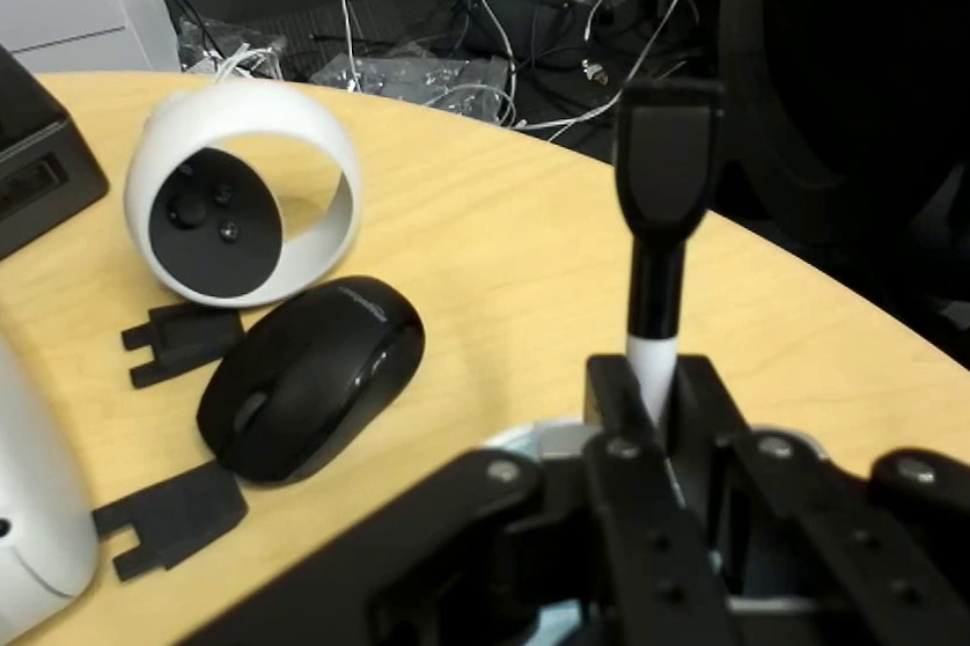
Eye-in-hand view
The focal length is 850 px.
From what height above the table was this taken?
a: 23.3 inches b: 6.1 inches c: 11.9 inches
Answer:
c
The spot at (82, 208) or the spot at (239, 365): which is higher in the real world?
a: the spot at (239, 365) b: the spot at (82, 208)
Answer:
a
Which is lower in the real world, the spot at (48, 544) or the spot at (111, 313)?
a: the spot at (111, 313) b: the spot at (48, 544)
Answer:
a
